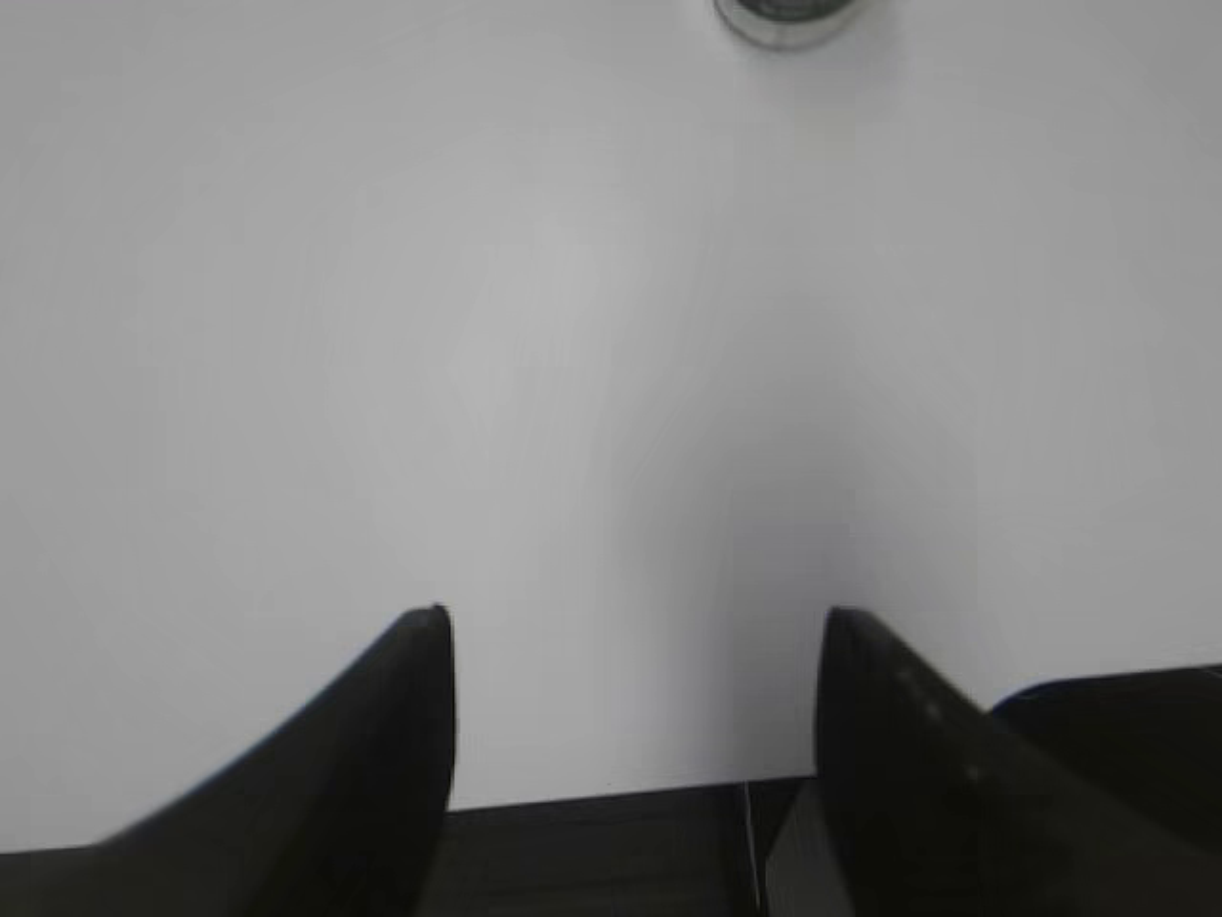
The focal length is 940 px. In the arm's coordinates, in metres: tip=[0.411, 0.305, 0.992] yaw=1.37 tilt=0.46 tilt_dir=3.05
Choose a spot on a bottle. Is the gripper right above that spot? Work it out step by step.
Bottle: pixel (783, 33)
Where the gripper would land: (654, 579)
Gap right in the picture ≈ 0.046 m
Gap up in the picture ≈ 0.198 m
Picture right, in the arm's axes = (cos(yaw), sin(yaw)) = (cos(1.37), sin(1.37)) = (0.199, 0.980)
Picture up, in the arm's axes = (-sin(yaw), cos(yaw)) = (-0.980, 0.199)
Move = gap right * picture right + gap up * picture up = 0.046 * (0.199, 0.980) + 0.198 * (-0.980, 0.199) = (-0.185, 0.084) m
Goal = tip + move = (0.411, 0.305) + (-0.185, 0.084) = (0.226, 0.389) m
Distance to move = sqrt((-0.185)^2 + 0.084^2) = 0.203 m
Lined up (within 0.02 m)? 0.203 >= 0.02, so no
